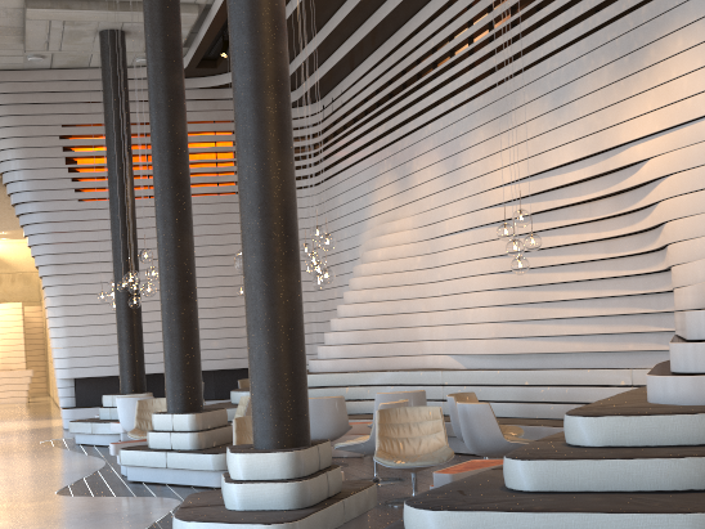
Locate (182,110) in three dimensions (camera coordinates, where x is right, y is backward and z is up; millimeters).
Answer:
(-1718, -11624, 1549)

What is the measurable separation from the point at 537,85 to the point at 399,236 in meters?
4.16

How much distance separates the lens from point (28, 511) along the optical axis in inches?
393

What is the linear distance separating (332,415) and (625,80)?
4.59m

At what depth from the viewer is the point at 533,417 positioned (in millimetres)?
12086

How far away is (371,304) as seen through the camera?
48.8 feet

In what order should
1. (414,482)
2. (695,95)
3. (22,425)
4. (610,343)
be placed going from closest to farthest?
(695,95) < (414,482) < (610,343) < (22,425)

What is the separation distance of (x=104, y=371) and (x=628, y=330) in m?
11.3

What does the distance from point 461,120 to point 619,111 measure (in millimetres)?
3563

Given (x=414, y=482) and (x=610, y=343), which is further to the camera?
(x=610, y=343)

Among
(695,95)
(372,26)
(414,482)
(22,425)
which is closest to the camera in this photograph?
(695,95)

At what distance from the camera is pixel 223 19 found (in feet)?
53.8

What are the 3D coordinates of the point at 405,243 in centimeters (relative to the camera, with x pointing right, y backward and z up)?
(70, -1479, 26)

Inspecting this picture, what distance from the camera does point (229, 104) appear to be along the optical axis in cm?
2001

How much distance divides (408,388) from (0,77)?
385 inches

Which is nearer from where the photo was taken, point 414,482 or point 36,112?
point 414,482

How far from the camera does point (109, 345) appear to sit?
64.8 ft

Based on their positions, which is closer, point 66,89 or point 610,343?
point 610,343

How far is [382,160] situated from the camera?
1595 cm

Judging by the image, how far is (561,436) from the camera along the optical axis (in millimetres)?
6637

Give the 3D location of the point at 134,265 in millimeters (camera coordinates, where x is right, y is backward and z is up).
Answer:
(-3176, -16653, -29)

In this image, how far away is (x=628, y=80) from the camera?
31.2 ft

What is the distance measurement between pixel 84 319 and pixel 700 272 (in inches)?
540
